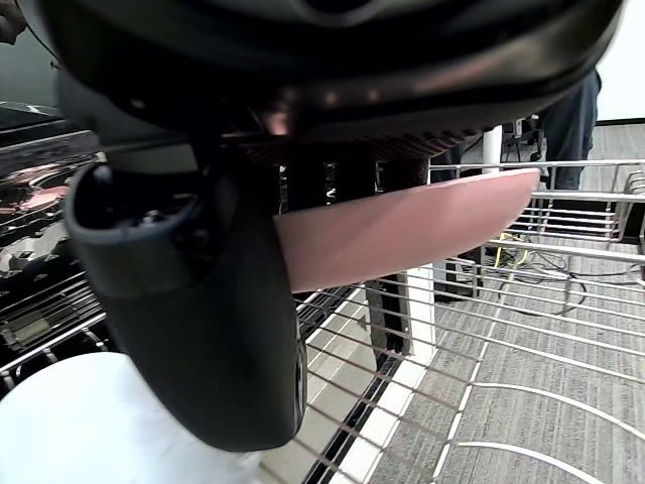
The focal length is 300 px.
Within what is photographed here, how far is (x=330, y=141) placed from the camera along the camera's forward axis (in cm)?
6.6

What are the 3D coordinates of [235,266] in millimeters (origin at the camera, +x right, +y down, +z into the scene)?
(-17, 4, 54)

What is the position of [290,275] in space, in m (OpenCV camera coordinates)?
(-0.010, 0.008, 0.081)

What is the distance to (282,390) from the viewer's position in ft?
0.244

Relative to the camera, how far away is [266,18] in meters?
0.044

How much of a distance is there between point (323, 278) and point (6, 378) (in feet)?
0.728

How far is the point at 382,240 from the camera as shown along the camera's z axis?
0.085 metres

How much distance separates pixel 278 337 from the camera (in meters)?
0.069

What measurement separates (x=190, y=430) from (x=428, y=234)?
0.080 meters

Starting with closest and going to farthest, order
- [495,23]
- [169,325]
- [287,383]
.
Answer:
[495,23], [169,325], [287,383]

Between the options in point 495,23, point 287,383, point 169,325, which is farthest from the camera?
point 287,383

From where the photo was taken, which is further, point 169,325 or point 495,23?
point 169,325

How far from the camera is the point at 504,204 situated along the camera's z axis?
0.091 meters

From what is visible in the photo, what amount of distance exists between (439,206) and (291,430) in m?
0.075

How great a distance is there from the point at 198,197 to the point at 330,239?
0.128ft

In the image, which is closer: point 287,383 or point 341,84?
point 341,84

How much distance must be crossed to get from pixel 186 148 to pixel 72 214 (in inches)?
0.77

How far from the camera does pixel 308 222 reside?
78mm

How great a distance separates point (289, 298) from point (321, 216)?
0.023 metres

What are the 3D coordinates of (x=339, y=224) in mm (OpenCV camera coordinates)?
(3, -6, 80)

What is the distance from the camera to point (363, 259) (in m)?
0.086

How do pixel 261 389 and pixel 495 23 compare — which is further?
pixel 261 389

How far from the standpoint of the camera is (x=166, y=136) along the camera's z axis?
5.1 cm
